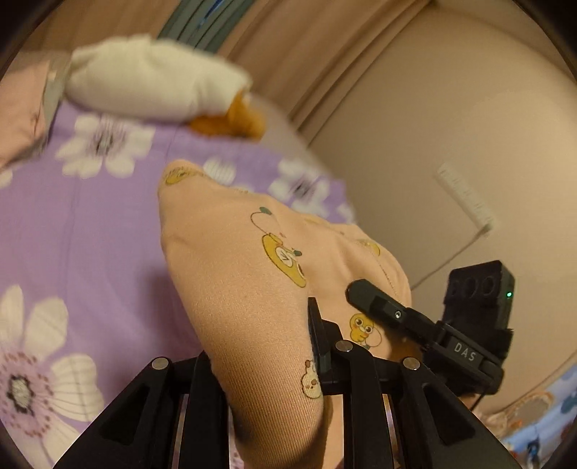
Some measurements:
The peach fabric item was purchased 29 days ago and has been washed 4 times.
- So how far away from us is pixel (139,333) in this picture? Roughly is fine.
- ~18 cm.
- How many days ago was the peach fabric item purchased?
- 29 days ago
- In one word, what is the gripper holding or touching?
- Fabric
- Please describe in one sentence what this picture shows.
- A black robotic gripper holds up a peach-coloured fabric item with small cartoon prints in front of a bed covered in purple floral bedding.
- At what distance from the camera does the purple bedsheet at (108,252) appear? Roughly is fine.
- ~21 cm.
